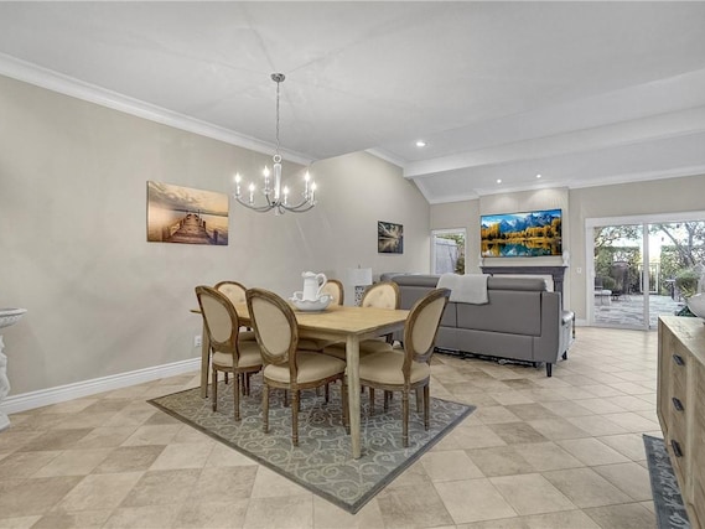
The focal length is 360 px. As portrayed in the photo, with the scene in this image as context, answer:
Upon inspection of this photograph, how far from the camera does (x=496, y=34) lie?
7.79ft

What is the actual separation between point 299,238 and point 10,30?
330 cm

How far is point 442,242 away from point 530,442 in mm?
6607

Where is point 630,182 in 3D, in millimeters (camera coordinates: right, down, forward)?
(4938, -1454, 6171)

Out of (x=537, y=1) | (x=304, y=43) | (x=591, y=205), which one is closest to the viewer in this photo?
(x=537, y=1)

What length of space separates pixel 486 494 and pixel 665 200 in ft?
21.6

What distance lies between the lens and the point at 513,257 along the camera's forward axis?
720 centimetres

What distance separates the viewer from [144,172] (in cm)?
358

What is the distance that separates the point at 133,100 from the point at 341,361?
312 cm

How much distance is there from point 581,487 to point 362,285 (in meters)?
4.17

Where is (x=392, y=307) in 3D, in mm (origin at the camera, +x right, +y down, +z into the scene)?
(365, 395, 3236)

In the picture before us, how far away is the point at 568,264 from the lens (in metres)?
6.69

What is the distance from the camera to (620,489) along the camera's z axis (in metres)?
1.78

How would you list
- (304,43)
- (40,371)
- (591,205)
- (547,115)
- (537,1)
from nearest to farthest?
(537,1) → (304,43) → (40,371) → (547,115) → (591,205)

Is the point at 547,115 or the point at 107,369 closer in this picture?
the point at 107,369

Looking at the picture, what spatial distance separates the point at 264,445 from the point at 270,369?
0.47 m

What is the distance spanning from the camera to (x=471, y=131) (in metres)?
5.31

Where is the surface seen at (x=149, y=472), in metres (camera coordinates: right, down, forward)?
(-1.14, 1.17, 2.04)

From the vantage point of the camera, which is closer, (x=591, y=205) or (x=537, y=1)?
(x=537, y=1)

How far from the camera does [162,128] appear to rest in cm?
374

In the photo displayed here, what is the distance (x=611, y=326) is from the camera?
6377 millimetres

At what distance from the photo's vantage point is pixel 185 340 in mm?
3931
